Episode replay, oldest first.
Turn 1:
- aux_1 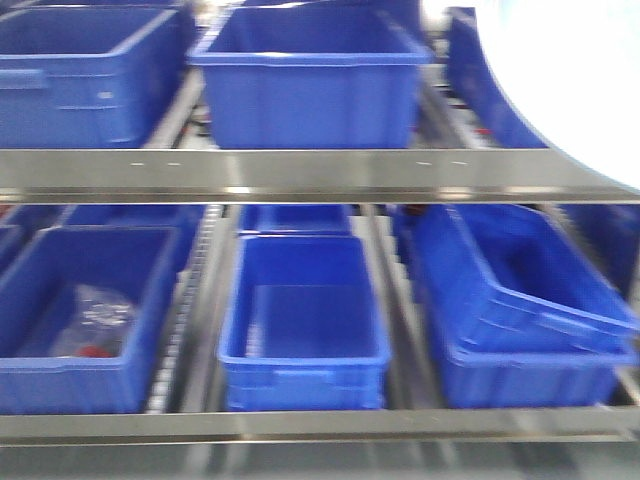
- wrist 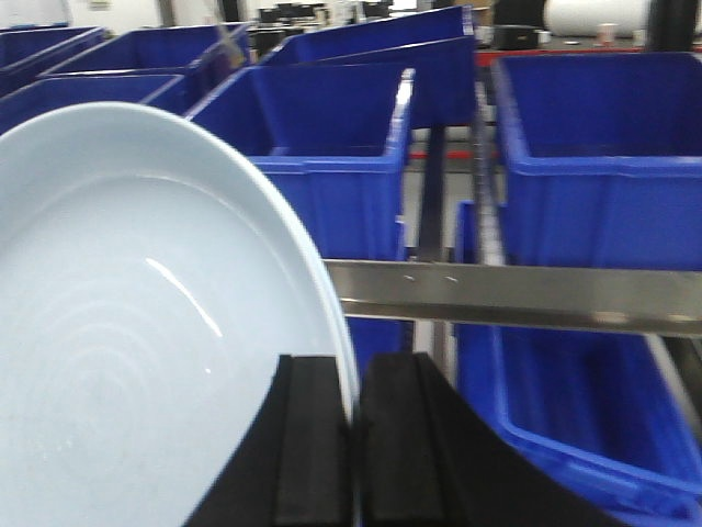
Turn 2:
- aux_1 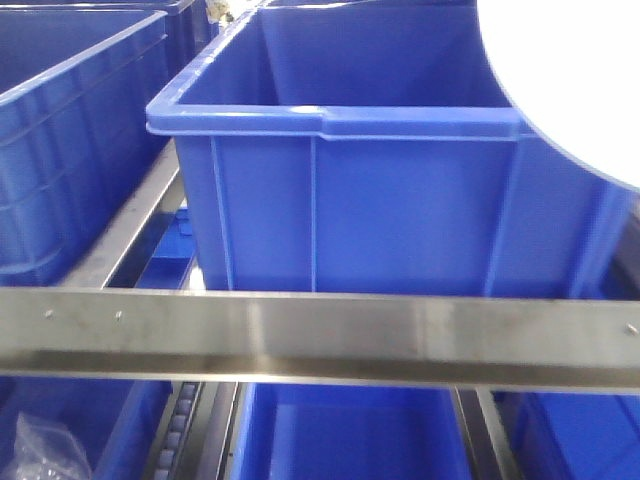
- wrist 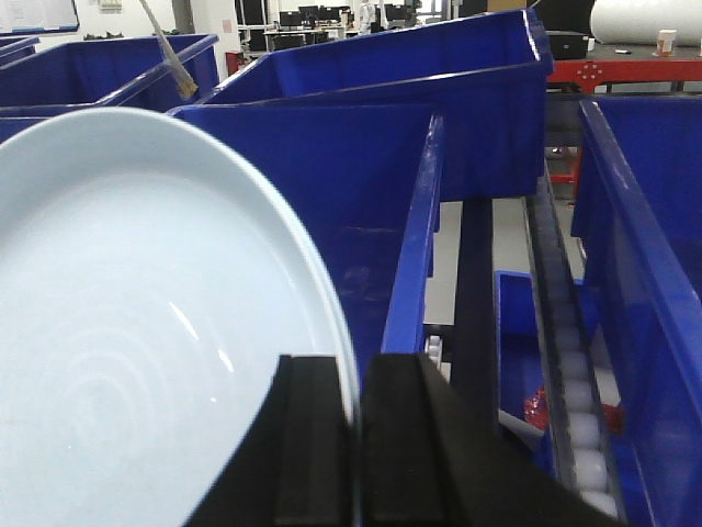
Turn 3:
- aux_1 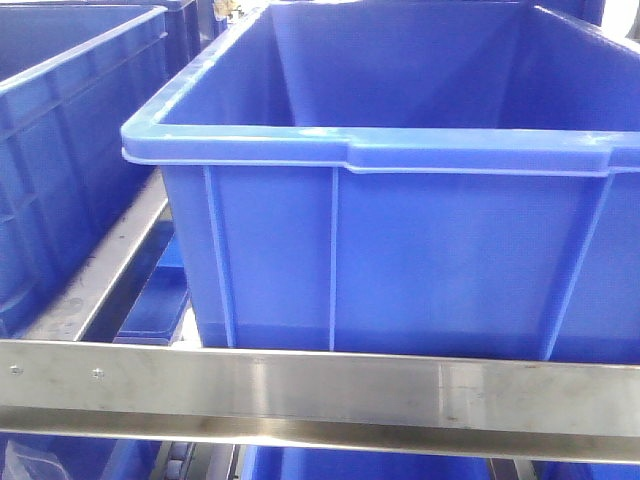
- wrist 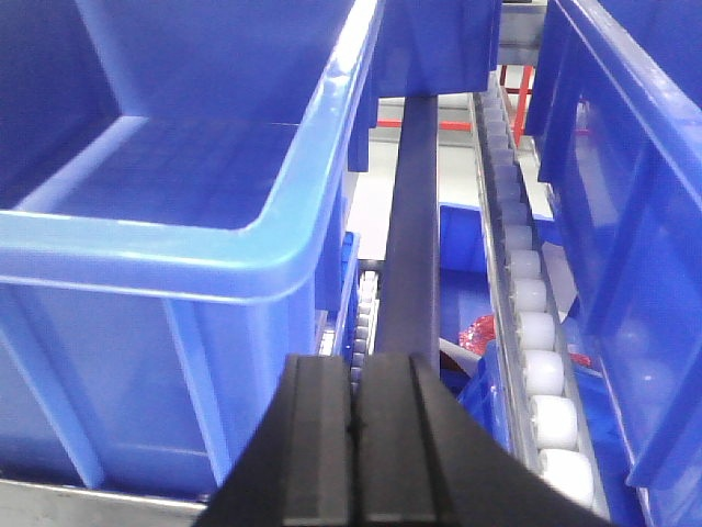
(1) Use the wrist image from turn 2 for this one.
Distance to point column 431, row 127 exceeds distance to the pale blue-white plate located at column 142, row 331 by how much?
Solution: 412 mm
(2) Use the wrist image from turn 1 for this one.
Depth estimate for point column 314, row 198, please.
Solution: 719 mm
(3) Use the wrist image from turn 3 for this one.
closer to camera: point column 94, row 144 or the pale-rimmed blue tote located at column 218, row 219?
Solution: the pale-rimmed blue tote located at column 218, row 219
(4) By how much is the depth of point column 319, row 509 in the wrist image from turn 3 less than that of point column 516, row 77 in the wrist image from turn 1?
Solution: 957 mm
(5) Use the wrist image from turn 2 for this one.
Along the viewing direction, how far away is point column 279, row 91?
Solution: 1033 mm
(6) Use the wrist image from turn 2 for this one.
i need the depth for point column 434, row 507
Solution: 73 mm
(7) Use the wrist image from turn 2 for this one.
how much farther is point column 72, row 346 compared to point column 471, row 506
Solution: 122 mm
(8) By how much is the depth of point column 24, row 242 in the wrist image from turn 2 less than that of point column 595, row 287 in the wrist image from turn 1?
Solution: 441 mm
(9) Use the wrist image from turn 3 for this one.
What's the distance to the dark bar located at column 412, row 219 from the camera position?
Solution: 437 mm
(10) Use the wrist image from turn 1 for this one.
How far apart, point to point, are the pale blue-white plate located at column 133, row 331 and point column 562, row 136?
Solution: 1034 mm
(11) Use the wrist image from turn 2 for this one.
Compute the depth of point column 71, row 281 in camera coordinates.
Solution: 194 mm
